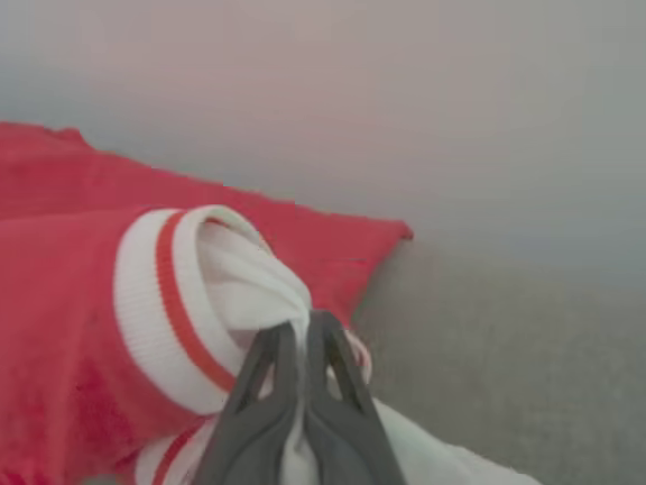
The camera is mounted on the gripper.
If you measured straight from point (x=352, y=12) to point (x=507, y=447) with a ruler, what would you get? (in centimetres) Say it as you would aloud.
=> Twenty-six centimetres
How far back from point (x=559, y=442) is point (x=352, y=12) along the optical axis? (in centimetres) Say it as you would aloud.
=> Ten centimetres
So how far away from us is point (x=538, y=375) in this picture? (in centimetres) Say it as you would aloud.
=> Twenty-six centimetres
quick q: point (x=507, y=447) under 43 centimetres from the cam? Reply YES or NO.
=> YES
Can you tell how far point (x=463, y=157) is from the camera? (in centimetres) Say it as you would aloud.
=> Thirty-nine centimetres
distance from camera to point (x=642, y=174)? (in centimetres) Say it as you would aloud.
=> Thirty-five centimetres
